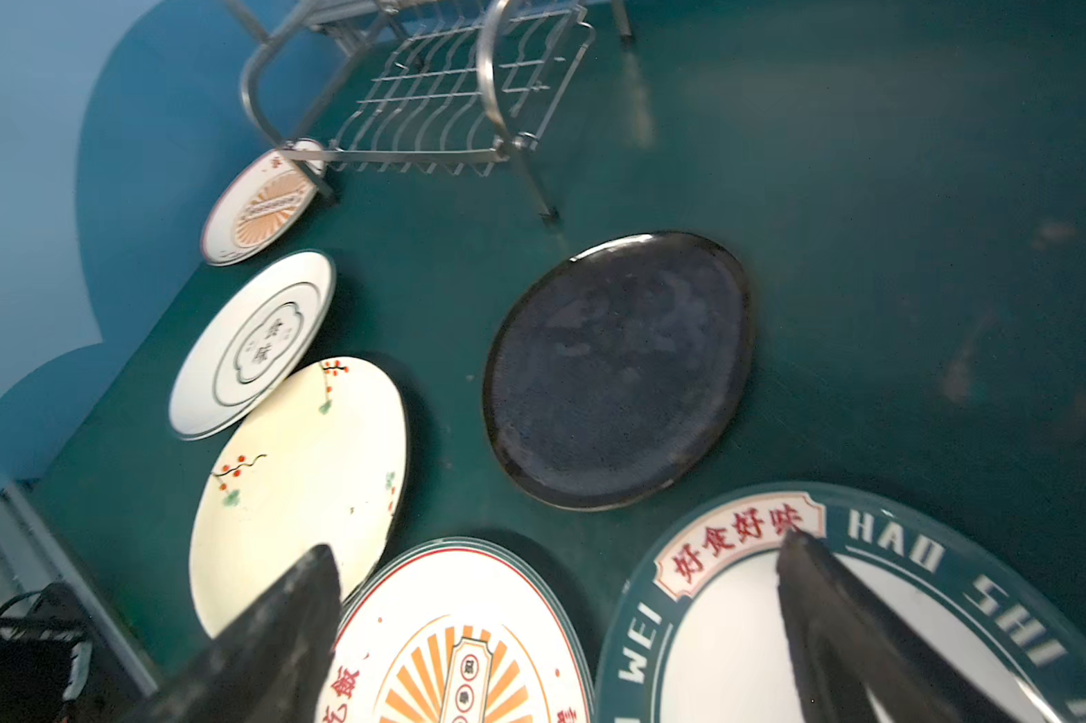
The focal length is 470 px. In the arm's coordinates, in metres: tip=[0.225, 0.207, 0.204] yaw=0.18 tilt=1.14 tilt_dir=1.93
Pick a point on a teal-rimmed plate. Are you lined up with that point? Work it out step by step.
Teal-rimmed plate: pixel (697, 686)
Going straight down, the gripper lands at: (677, 621)
Error right in the image ≈ 0.004 m
Error up in the image ≈ -0.024 m
Image right, in the arm's axes = (cos(yaw), sin(yaw)) = (cos(0.18), sin(0.18)) = (0.984, 0.179)
Image up, in the arm's axes = (-sin(yaw), cos(yaw)) = (-0.179, 0.984)
Move = error right × image right + error up × image up = 0.004 × (0.984, 0.179) + (-0.024) × (-0.179, 0.984) = (0.008, -0.023) m
Goal = tip + move = (0.225, 0.207) + (0.008, -0.023) = (0.233, 0.184) m
Length of the move = √(0.008² + (-0.023)²) = 0.024 m
Lined up (within 0.02 m)? 0.024 ≥ 0.02, so no
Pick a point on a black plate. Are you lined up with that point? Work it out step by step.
Black plate: pixel (619, 360)
Going straight down, the gripper lands at: (677, 621)
Error right in the image ≈ -0.014 m
Error up in the image ≈ 0.138 m
Image right, in the arm's axes = (cos(yaw), sin(yaw)) = (cos(0.18), sin(0.18)) = (0.984, 0.179)
Image up, in the arm's axes = (-sin(yaw), cos(yaw)) = (-0.179, 0.984)
Move = error right × image right + error up × image up = -0.014 × (0.984, 0.179) + 0.138 × (-0.179, 0.984) = (-0.038, 0.133) m
Goal = tip + move = (0.225, 0.207) + (-0.038, 0.133) = (0.187, 0.340) m
Length of the move = √((-0.038)² + 0.133²) = 0.138 m
Lined up (within 0.02 m)? 0.138 ≥ 0.02, so no
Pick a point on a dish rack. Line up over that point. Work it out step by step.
Dish rack: pixel (489, 34)
Going straight down, the gripper lands at: (677, 621)
Error right in the image ≈ -0.050 m
Error up in the image ≈ 0.309 m
Image right, in the arm's axes = (cos(yaw), sin(yaw)) = (cos(0.18), sin(0.18)) = (0.984, 0.179)
Image up, in the arm's axes = (-sin(yaw), cos(yaw)) = (-0.179, 0.984)
Move = error right × image right + error up × image up = -0.050 × (0.984, 0.179) + 0.309 × (-0.179, 0.984) = (-0.105, 0.295) m
Goal = tip + move = (0.225, 0.207) + (-0.105, 0.295) = (0.120, 0.502) m
Length of the move = √((-0.105)² + 0.295²) = 0.313 m
Lined up to begin with (within 0.02 m)? 0.313 ≥ 0.02, so no
